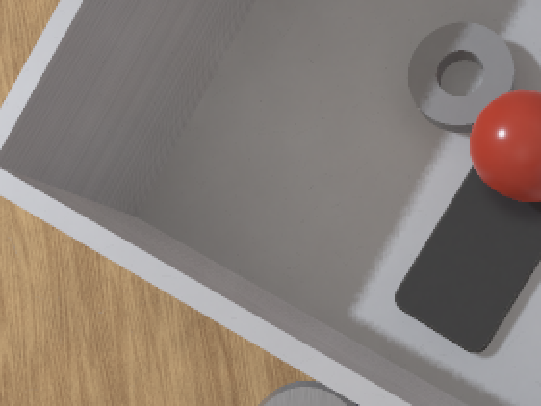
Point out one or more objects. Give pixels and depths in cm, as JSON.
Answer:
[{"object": "phone", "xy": [482, 258], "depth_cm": 58.3}]

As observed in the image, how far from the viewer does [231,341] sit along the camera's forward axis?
0.642 meters

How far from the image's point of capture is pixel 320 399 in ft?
1.897

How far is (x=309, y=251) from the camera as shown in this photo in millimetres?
632

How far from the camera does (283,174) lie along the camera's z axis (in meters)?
0.648

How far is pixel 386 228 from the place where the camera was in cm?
61.7

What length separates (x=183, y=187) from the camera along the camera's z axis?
2.202ft

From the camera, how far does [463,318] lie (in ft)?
1.904

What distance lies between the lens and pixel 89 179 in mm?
608
